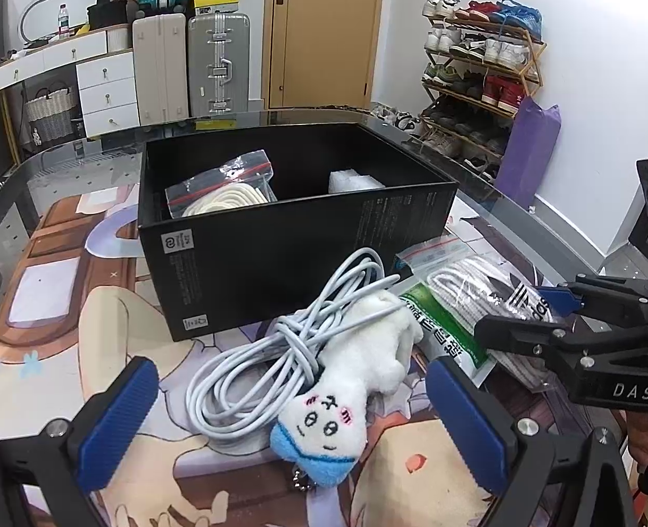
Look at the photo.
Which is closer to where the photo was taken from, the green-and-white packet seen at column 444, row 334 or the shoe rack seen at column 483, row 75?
green-and-white packet
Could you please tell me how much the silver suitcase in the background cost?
I'm sorry, but the photo doesn't show what the suitcase cost, so I can't tell.
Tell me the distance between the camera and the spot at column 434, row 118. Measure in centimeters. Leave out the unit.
162.2
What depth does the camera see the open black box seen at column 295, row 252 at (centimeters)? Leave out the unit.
15.3
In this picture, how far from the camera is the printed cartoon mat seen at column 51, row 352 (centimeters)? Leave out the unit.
12.8
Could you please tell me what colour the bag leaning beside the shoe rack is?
The bag beside the shoe rack is purple.
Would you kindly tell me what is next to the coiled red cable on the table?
The coiled cable on the table is actually whitish-grey rather than red, and a small plush toy lies next to it.
